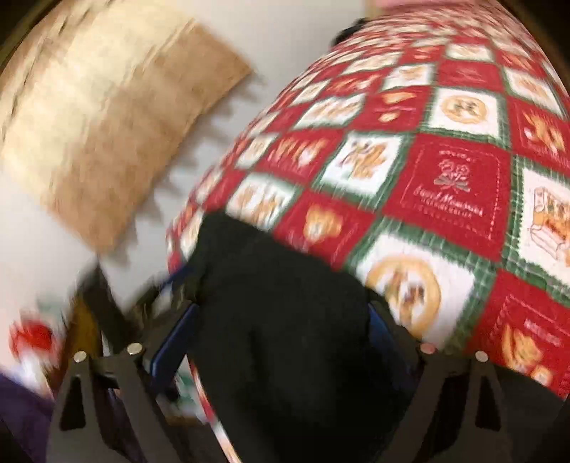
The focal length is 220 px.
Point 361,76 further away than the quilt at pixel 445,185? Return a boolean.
True
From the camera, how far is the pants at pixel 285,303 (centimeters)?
The camera is 14.9 centimeters from the pants at pixel 285,303.
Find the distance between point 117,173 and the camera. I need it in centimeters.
About 95.5 centimeters from the camera.
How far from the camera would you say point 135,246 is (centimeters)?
122.9 centimeters.
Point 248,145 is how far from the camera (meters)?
0.427 meters, roughly.
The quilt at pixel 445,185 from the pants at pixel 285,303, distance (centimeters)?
I get 14.0 centimeters.
